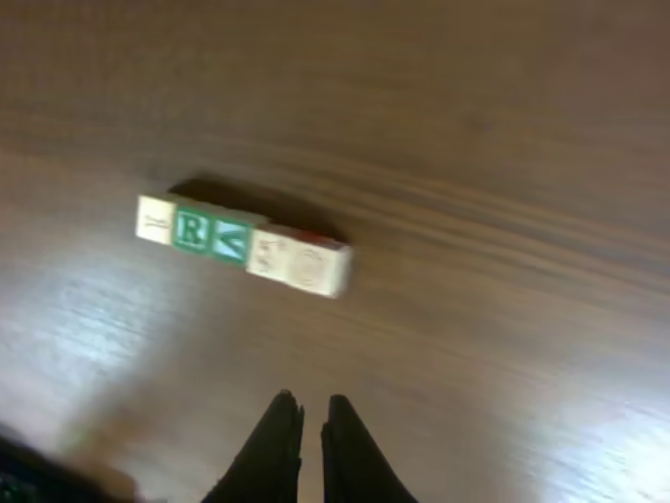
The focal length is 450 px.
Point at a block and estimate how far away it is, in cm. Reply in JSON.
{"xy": [155, 208], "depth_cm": 31.6}
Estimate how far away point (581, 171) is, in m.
0.254
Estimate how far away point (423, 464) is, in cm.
31.9
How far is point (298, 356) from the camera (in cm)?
33.5
